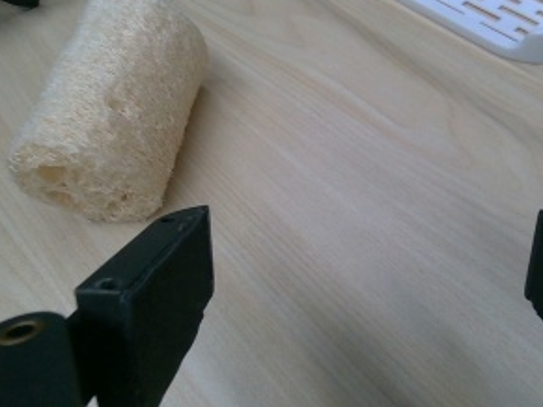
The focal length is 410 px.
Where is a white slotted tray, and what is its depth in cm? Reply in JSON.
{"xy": [534, 19], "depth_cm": 20.3}
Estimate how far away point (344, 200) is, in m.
0.159
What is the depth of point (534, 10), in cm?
20.6
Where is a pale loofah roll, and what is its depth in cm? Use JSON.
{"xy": [96, 146], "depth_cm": 12.6}
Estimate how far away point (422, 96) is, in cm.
18.4
